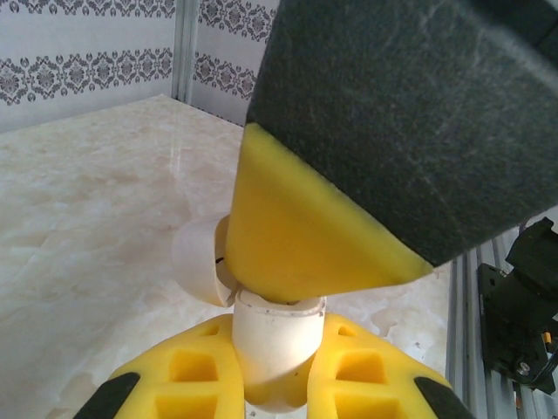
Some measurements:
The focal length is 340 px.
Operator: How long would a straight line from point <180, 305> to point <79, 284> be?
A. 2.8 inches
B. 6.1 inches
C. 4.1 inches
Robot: C. 4.1 inches
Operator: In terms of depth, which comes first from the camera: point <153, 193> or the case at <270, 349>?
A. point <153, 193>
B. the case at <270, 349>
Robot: B. the case at <270, 349>
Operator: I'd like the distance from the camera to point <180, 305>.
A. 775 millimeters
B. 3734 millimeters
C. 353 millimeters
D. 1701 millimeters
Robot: C. 353 millimeters
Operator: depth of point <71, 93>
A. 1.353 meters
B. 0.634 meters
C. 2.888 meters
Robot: B. 0.634 meters
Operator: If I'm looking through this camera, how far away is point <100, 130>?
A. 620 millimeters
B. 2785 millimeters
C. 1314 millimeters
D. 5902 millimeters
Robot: A. 620 millimeters
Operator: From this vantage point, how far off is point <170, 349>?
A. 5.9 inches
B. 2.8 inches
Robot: B. 2.8 inches
